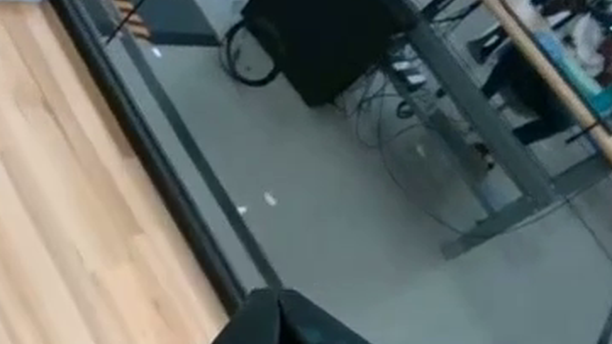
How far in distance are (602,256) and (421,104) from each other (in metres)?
2.681

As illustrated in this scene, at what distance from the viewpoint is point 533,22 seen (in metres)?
2.817

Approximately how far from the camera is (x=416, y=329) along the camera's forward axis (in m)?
2.440

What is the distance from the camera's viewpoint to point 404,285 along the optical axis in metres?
2.589

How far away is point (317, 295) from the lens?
213.8 centimetres

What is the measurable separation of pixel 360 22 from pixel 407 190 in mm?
987

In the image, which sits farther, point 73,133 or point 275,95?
point 275,95

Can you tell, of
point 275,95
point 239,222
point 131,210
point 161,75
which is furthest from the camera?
point 275,95

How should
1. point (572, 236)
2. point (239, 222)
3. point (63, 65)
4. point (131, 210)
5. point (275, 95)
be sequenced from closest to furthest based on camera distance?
point (131, 210)
point (63, 65)
point (239, 222)
point (275, 95)
point (572, 236)

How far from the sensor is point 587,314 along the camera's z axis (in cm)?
391.7

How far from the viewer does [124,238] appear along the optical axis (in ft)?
1.501

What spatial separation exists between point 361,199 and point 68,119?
235.1cm

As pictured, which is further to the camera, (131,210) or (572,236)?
(572,236)

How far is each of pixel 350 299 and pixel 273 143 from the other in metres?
0.792

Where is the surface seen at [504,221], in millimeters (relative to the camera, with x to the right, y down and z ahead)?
(986, 255, 2923)

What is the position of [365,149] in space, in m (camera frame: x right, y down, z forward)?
(0.313, -0.115, 3.125)

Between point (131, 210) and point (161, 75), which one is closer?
point (131, 210)

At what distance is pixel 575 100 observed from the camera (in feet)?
8.352

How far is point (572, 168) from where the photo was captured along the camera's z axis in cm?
280.4

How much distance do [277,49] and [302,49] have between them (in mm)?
135

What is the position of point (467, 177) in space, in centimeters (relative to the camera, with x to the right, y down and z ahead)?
(92.4, 3.8, 337.8)

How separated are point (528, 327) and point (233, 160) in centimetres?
199.2

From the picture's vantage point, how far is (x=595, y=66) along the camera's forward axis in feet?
9.778
